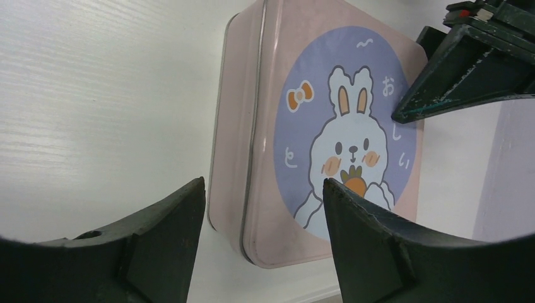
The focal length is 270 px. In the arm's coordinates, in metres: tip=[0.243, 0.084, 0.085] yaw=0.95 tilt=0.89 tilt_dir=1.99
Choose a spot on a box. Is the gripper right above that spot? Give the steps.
Box: pixel (322, 67)
Going straight down, the gripper lands at: (241, 174)
Gap right in the picture ~ 0.063 m
Gap up in the picture ~ 0.068 m
Picture right, in the arm's axes = (cos(yaw), sin(yaw)) = (cos(0.95), sin(0.95)) = (0.582, 0.813)
Picture up, in the arm's axes = (-sin(yaw), cos(yaw)) = (-0.813, 0.582)
Move = gap right * picture right + gap up * picture up = 0.063 * (0.582, 0.813) + 0.068 * (-0.813, 0.582) = (-0.019, 0.091) m
Target = tip + move = (0.243, 0.084) + (-0.019, 0.091) = (0.224, 0.175) m
Length of the move = sqrt((-0.019)**2 + 0.091**2) = 0.093 m
Lined up (within 0.02 m)? 0.093 >= 0.02, so no
